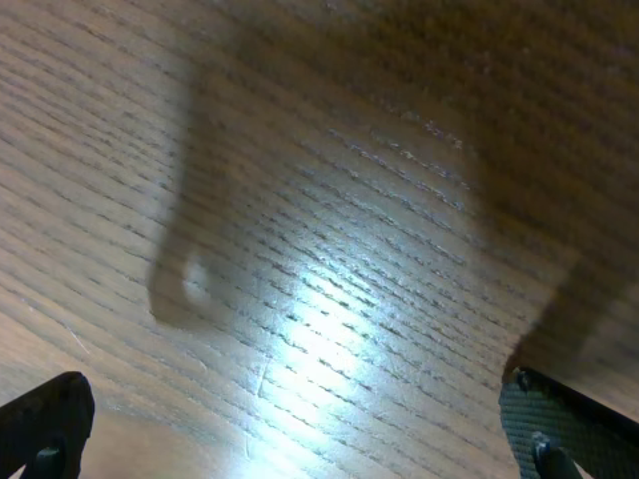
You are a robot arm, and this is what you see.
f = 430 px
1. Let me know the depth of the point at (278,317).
~4.1 in.
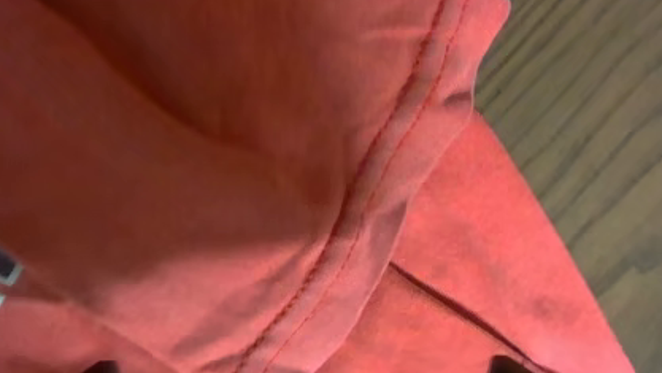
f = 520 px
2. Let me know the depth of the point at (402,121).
~5.1 in.
